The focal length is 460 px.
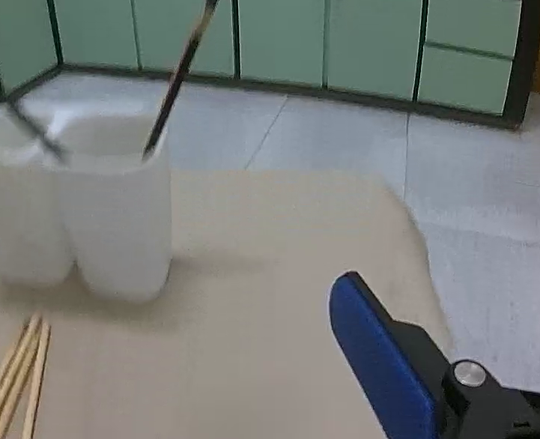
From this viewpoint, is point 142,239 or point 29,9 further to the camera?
point 29,9

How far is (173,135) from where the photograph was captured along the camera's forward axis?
1.544 m

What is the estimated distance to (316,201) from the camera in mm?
426

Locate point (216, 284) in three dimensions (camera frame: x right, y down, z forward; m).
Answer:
(-0.038, 0.048, 0.341)

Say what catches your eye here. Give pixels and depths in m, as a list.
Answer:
- white utensil holder (80, 212): 0.270 m
- beige tabletop (305, 251): 0.373 m

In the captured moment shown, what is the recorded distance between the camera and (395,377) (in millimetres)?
86

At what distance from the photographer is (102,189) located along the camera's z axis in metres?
0.255

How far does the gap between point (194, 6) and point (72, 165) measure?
165.2 cm

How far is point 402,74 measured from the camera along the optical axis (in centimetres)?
162.8

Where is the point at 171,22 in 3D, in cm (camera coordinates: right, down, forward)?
(-38.6, -80.7, 174.0)

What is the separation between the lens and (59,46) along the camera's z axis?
194.4 cm

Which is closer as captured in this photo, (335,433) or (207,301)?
(335,433)

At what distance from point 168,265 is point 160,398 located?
4.27 inches

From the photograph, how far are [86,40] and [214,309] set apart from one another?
6.483 feet

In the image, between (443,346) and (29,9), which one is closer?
(443,346)

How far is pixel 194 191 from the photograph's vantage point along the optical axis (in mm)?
430

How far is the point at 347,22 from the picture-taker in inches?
61.52

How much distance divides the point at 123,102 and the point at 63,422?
1.701 m
